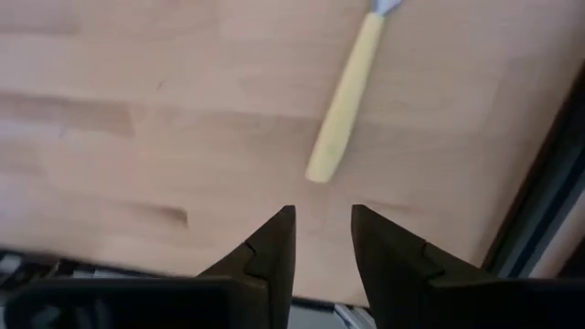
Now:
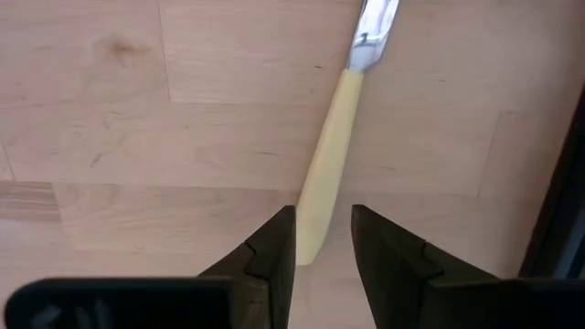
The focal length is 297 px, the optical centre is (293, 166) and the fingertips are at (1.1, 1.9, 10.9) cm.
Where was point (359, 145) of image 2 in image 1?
[377, 81]
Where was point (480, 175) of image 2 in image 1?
[488, 114]
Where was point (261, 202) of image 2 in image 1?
[290, 128]
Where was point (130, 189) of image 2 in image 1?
[186, 111]
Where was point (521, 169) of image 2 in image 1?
[529, 109]
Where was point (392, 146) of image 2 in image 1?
[407, 82]
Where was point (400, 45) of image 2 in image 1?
out of view
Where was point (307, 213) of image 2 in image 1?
[324, 142]
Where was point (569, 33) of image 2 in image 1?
out of view
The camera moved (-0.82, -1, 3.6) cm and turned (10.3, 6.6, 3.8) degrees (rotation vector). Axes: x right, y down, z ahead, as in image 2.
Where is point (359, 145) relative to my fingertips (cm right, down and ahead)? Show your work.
In image 1: (377, 81)
Lens distortion: small
With the camera's turn undone = (377, 81) rotated by (-10.3, -6.6, -3.8) degrees = (335, 134)
Shift in x = 335 - 359 = -24 px
Pixels from centre = 335 - 293 = 42 px
Depth = (focal length × move right - pixels from centre × move ahead) / shift = (297 × (-0.82) - 42 × 3.6) / (-24) = (-243.54 - 151.2) / (-24) = -394.74 / (-24) = 16.4 cm
Right of the camera = (x - centre x) × depth / focal length = (359 - 293) × 16.4 / 297 = 3.6 cm
Down from the camera = (y - centre y) × depth / focal length = (145 - 166) × 16.4 / 297 = -1.2 cm
Offset = (right, down, depth) - fingertips = (3.6, -1.2, 16.4) - (1.1, 1.9, 10.9) = (2.5, -3.1, 5.5) cm
Between the fingers? no
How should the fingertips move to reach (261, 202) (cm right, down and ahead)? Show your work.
In image 1: (290, 128)
Lens distortion: small
With the camera's turn undone = (290, 128) rotated by (-10.3, -6.6, -3.8) degrees = (255, 183)
Shift in y = 183 - 202 = -19 px
Pixels from centre = 183 - 166 = 17 px
Depth = (focal length × move down - pixels from centre × move ahead) / shift = (297 × (-1) - 17 × 3.6) / (-19) = (-297 - 61.2) / (-19) = -358.2 / (-19) = 18.9 cm
Right of the camera = (x - centre x) × depth / focal length = (261 - 293) × 18.9 / 297 = -2.0 cm
Down from the camera = (y - centre y) × depth / focal length = (202 - 166) × 18.9 / 297 = 2.3 cm
Offset = (right, down, depth) - fingertips = (-2.0, 2.3, 18.9) - (1.1, 1.9, 10.9) = (-3.1, 0.4, 8.0) cm
Between the fingers? no
